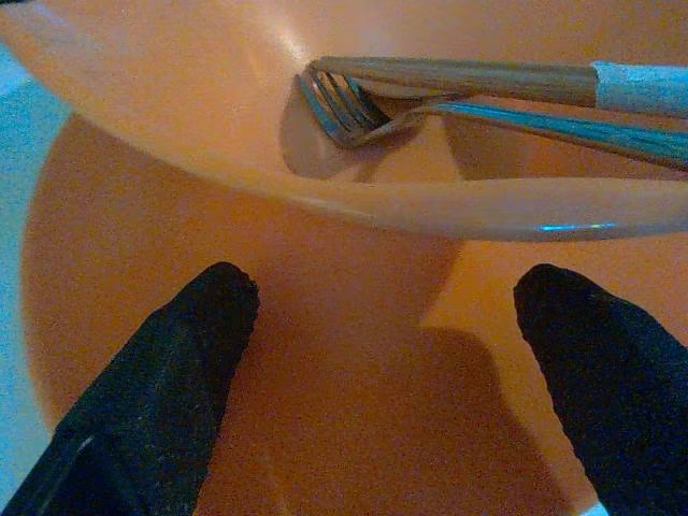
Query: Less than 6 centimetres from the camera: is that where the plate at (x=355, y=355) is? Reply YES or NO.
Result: NO
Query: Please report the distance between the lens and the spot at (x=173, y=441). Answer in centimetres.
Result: It's about 6.5 centimetres away.
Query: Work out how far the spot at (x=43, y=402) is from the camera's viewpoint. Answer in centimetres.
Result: Roughly 8.2 centimetres.
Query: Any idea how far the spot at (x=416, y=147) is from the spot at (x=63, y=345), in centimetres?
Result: Looks like 11.0 centimetres.
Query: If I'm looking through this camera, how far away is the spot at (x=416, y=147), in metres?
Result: Its depth is about 0.139 metres.
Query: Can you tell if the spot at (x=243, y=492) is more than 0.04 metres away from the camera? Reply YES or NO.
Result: YES
